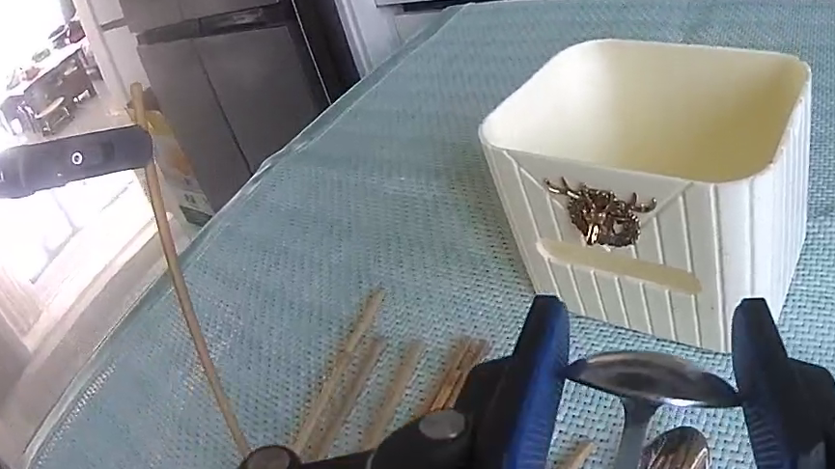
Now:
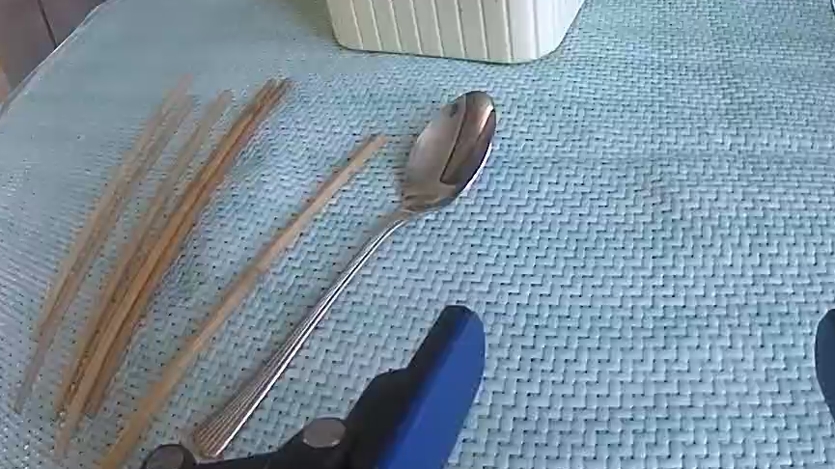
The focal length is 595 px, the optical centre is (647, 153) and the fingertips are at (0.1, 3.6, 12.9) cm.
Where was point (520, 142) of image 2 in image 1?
[731, 465]
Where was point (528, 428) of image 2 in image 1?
out of view
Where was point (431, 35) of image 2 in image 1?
[639, 316]
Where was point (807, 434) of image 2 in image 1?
out of view
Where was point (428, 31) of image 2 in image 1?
[636, 313]
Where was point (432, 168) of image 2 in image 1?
out of view
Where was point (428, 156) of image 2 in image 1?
out of view
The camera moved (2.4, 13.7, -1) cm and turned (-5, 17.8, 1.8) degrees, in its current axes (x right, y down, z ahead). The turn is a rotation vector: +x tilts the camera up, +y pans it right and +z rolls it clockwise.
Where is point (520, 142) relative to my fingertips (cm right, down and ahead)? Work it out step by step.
Match in image 1: (731, 465)
Lens distortion: too large to triangulate
Depth by eye ≈ 28.8 cm
Right of the camera = (x − centre x) × depth ÷ focal length = (520 − 647) × 28.8 ÷ 595 = -6.1 cm
Down from the camera = (y − centre y) × depth ÷ focal length = (142 − 153) × 28.8 ÷ 595 = -0.5 cm
From the fingertips = (right, down, depth) − fingertips = (-6.1, -0.5, 28.8) − (0.1, 3.6, 12.9) = (-6.2, -4.1, 15.9) cm
Between the fingers? no
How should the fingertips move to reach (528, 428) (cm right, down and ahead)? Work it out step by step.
Match in image 1: out of view, so can't triangulate
Depth by eye ≈ 17.6 cm
Right of the camera ≈ -3.9 cm
Down from the camera ≈ 9.0 cm
From the fingertips = (right, down, depth) − fingertips = (-3.9, 9.0, 17.6) − (0.1, 3.6, 12.9) = (-4.0, 5.4, 4.7) cm
Between the fingers? no
